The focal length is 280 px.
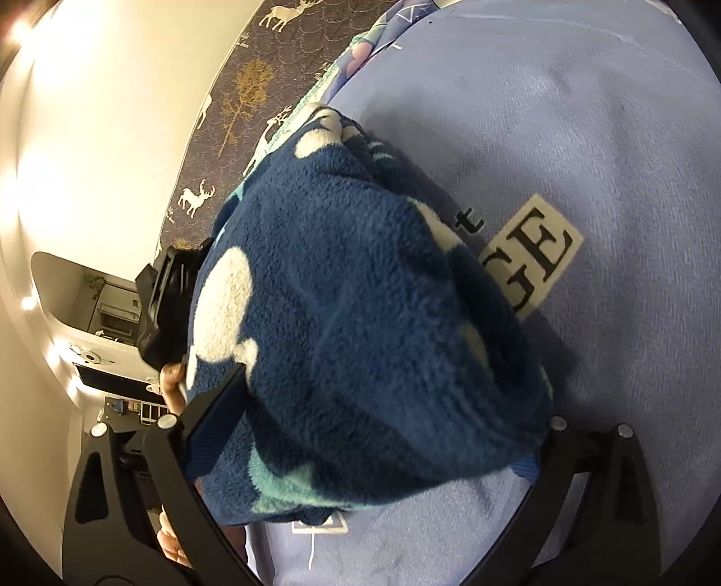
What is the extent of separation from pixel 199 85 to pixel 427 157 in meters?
1.388

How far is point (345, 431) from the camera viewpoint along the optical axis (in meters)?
0.080

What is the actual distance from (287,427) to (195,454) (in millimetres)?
36

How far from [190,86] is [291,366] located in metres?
1.477

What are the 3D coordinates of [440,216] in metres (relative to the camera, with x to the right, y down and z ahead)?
(0.042, -0.037, 0.141)

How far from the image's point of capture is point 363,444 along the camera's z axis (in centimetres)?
7.8

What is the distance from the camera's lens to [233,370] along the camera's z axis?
0.100 metres

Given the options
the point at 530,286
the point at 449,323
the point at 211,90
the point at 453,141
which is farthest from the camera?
the point at 211,90

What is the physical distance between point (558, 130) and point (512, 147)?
0.027 metres

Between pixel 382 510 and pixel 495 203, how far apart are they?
170 mm

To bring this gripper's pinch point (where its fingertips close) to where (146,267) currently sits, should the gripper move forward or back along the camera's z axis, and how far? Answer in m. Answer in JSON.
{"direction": "forward", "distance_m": 0.135}

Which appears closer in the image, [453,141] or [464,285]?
[464,285]

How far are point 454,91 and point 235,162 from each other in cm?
109.8

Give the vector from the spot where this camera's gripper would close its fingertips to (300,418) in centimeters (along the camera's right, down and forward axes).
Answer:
(-2.2, 0.9, -4.3)

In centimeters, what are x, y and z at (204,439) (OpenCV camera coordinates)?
(-5.0, 4.8, 6.8)

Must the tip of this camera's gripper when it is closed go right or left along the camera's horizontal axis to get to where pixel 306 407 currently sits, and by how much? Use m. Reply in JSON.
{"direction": "left", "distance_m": 0.020}

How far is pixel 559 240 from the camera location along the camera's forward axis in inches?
3.44

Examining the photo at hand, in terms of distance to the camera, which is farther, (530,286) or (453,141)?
(453,141)

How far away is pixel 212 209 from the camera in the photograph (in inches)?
45.05

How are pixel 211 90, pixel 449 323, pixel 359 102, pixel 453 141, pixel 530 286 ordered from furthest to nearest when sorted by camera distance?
pixel 211 90
pixel 359 102
pixel 453 141
pixel 530 286
pixel 449 323

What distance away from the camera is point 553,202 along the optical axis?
0.301ft

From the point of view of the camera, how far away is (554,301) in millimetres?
85

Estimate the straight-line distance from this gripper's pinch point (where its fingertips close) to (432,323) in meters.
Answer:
0.069

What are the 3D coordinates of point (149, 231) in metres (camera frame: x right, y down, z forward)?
(-1.339, -0.347, 1.358)

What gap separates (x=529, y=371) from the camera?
7.2 centimetres

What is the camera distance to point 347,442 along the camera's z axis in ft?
0.260

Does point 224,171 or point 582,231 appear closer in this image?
point 582,231
